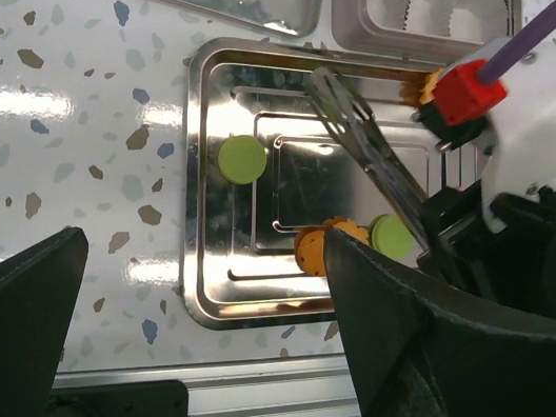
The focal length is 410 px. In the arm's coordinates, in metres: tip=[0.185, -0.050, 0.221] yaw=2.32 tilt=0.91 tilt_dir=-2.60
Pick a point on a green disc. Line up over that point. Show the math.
Green disc: at (241, 159)
Where the gripper would land: (149, 205)
Offset right in the picture ≈ 0.081 m
Offset up in the picture ≈ 0.041 m
Picture right, in the arm's axes = (cos(yaw), sin(yaw)) = (cos(2.32), sin(2.32)) = (-0.681, 0.732)
Picture up, in the arm's axes = (-sin(yaw), cos(yaw)) = (-0.732, -0.681)
Move = offset right × picture right + offset up × picture up = 0.081 × (-0.681, 0.732) + 0.041 × (-0.732, -0.681) = (-0.085, 0.031) m
Target = tip + move = (0.185, -0.050) + (-0.085, 0.031) = (0.100, -0.019) m
Distance to move = √((-0.085)² + 0.031²) = 0.090 m
Already lined up (within 0.02 m)? 0.090 ≥ 0.02, so no
